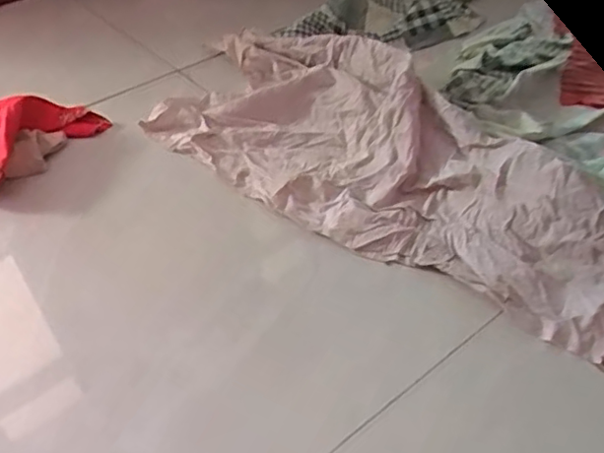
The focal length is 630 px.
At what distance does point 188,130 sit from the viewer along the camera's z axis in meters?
0.80

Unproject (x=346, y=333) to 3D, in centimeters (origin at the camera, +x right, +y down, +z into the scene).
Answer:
(4.1, 9.9, 58.2)

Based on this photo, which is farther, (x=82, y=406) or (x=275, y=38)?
(x=275, y=38)

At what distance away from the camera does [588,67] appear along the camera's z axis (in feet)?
2.70

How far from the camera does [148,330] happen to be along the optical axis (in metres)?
0.58

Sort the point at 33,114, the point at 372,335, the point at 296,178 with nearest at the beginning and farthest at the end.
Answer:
the point at 372,335 < the point at 296,178 < the point at 33,114

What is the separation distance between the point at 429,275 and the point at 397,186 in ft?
0.41

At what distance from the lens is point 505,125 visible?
2.415ft

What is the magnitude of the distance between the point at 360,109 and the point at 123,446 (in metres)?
0.47

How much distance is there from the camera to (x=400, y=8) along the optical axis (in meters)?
1.02

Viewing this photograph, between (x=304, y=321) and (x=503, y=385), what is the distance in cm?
18.6

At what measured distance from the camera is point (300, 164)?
0.74 metres

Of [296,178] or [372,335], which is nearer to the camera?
[372,335]

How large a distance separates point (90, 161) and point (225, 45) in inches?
10.96

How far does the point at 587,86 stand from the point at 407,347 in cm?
48.0

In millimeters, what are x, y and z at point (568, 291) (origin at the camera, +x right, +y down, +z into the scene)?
(248, 61, 579)

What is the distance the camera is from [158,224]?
0.69 metres

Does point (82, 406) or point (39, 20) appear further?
point (39, 20)

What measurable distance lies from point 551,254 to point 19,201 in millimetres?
577

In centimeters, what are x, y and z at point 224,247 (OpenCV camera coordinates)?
(-8.1, 2.2, 65.6)

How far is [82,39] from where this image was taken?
1.08 m

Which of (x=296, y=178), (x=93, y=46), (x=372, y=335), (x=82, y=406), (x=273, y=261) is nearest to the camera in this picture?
(x=82, y=406)

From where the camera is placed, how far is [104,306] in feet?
1.98
